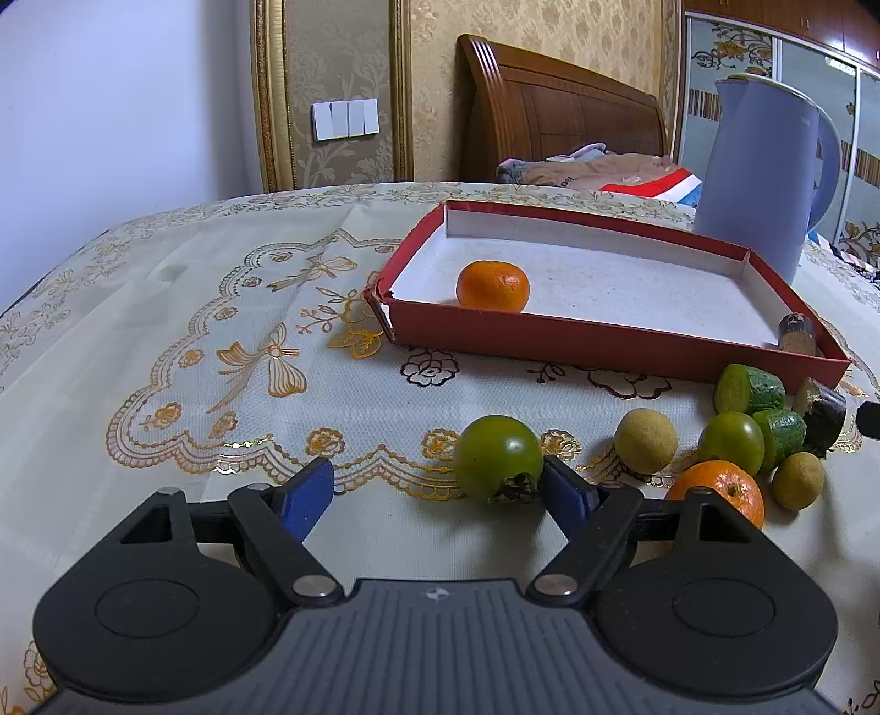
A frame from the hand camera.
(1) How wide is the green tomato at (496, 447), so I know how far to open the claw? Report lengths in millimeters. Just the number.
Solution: 30
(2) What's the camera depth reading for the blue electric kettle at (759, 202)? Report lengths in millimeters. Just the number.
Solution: 313
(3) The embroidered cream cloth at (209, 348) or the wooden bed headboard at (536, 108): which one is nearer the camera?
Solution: embroidered cream cloth
